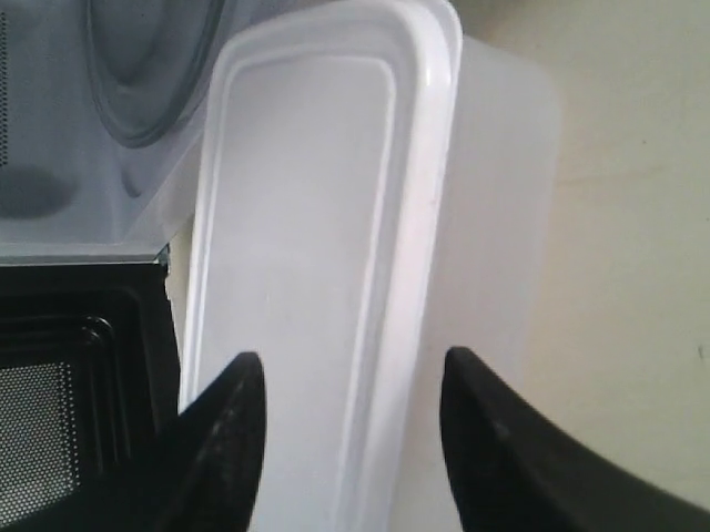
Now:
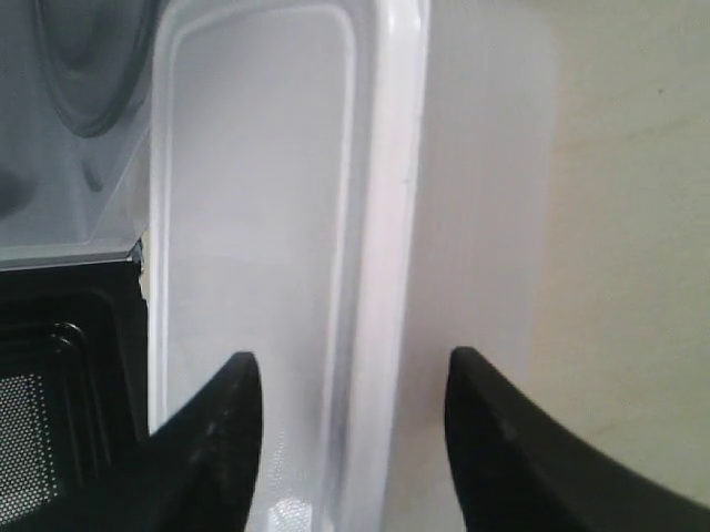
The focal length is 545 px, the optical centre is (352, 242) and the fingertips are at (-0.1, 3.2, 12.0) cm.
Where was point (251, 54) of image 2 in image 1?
[303, 89]
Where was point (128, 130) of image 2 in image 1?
[173, 143]
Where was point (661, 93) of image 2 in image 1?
[644, 144]
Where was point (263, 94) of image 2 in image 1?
[312, 124]
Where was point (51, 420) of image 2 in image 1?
[77, 406]
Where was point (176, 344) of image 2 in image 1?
[212, 336]
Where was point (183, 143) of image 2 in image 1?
[233, 159]
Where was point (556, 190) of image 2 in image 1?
[554, 218]
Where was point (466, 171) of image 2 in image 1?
[479, 198]
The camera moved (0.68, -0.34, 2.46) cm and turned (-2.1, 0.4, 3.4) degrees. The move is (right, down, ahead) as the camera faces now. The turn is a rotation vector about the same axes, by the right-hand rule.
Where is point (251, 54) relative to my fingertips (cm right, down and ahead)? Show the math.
Same point in image 1: (303, 89)
Lens distortion: small
With the camera's turn undone = (303, 89) rotated by (2.1, -0.4, -3.4) degrees = (289, 70)
Disparity in x = 289 - 251 = 38 px
Pixels from centre = 289 - 352 = -63 px
Depth = (focal length * move right - pixels from centre * move ahead) / disparity = (545 * 0.68 - (-63) * 2.46) / 38 = (370.6 - (-154.98)) / 38 = 525.58 / 38 = 13.8 cm
Right of the camera = (x - centre x) * depth / focal length = (251 - 352) * 13.8 / 545 = -2.6 cm
Down from the camera = (y - centre y) * depth / focal length = (54 - 242) * 13.8 / 545 = -4.8 cm
Offset = (right, down, depth) - fingertips = (-2.6, -4.8, 13.8) - (-0.1, 3.2, 12.0) = (-2.5, -8.0, 1.8) cm
Between the fingers? no
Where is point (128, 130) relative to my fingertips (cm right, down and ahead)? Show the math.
Same point in image 1: (173, 143)
Lens distortion: small
With the camera's turn undone = (173, 143) rotated by (2.1, -0.4, -3.4) degrees = (161, 133)
Disparity in x = 161 - 128 = 33 px
Pixels from centre = 161 - 352 = -191 px
Depth = (focal length * move right - pixels from centre * move ahead) / disparity = (545 * 0.68 - (-191) * 2.46) / 33 = (370.6 - (-469.86)) / 33 = 840.46 / 33 = 25.5 cm
Right of the camera = (x - centre x) * depth / focal length = (128 - 352) * 25.5 / 545 = -10.5 cm
Down from the camera = (y - centre y) * depth / focal length = (130 - 242) * 25.5 / 545 = -5.2 cm
Offset = (right, down, depth) - fingertips = (-10.5, -5.2, 25.5) - (-0.1, 3.2, 12.0) = (-10.4, -8.4, 13.5) cm
Between the fingers? no
